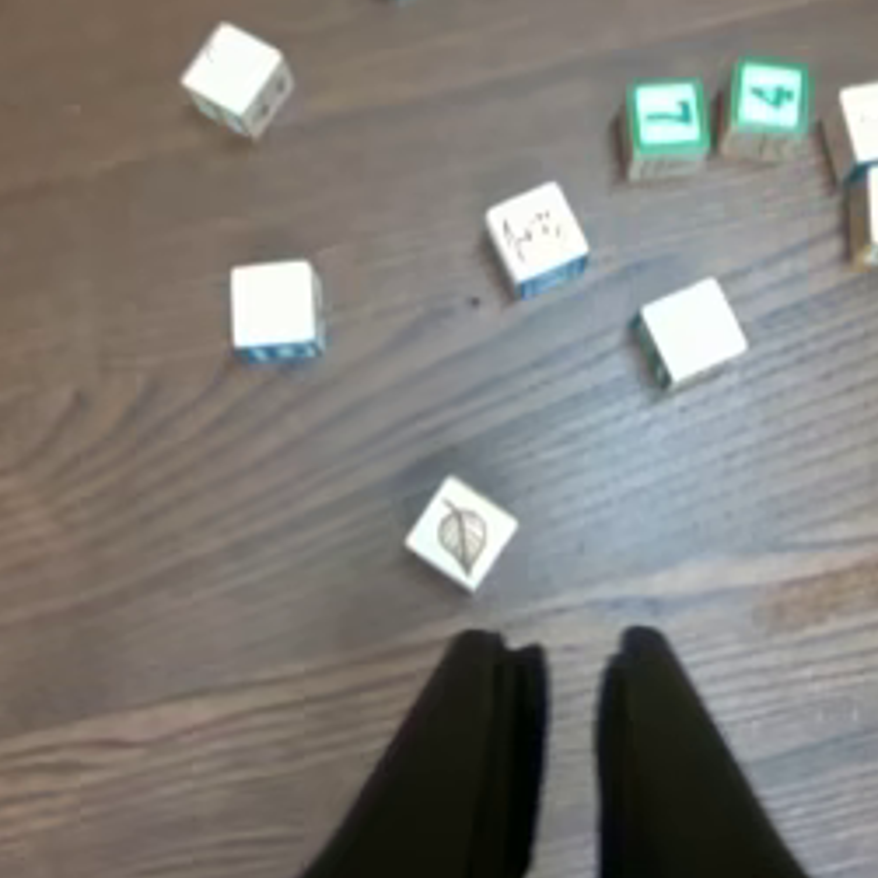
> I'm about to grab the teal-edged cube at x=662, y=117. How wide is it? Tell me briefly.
Maybe 3.3 centimetres.
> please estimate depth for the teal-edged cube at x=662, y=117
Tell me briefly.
Roughly 44.3 centimetres.
